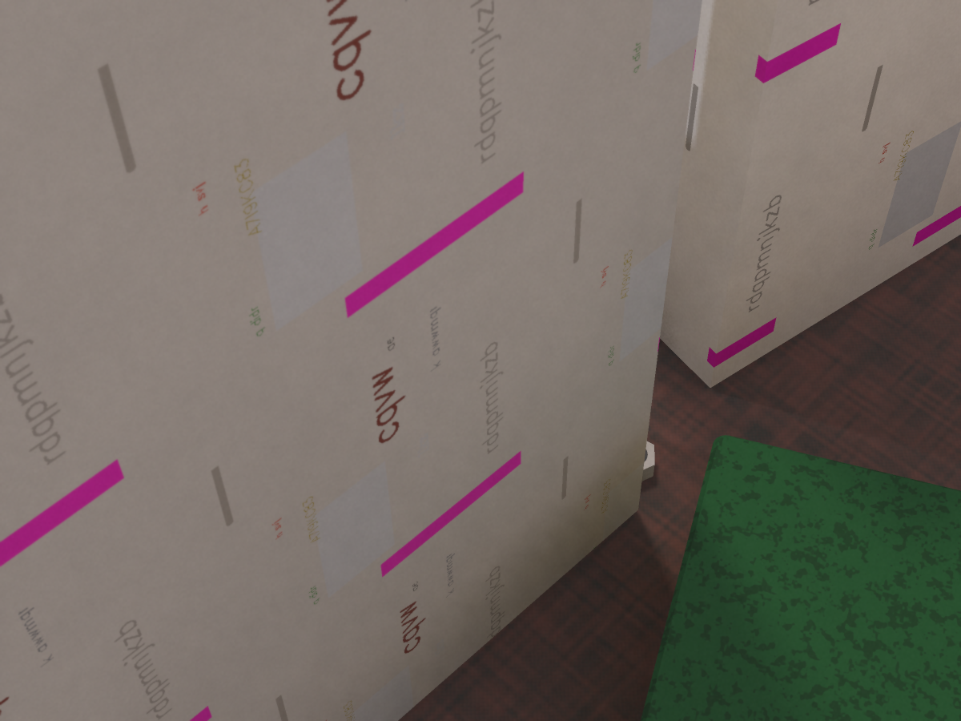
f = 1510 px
What's the distance from my viewpoint to the spot at pixel (198,179)? In cm, please.
~17.2 centimeters
How do the spot at pixel (181,219) and the spot at pixel (670,486) compare, which is closer to the camera?
the spot at pixel (181,219)
what is distance between the spot at pixel (409,468) and the spot at pixel (198,179)
In cm, please.
~9.1 centimeters
Which sits further from the lens, the spot at pixel (409,468) or the spot at pixel (200,98)?
the spot at pixel (409,468)
depth from camera for the spot at pixel (484,626)
In cm, please.
~31.8 centimeters
Checking: how far is the spot at pixel (929,602) from my camera right now? In cm, please.
~28.8 centimeters
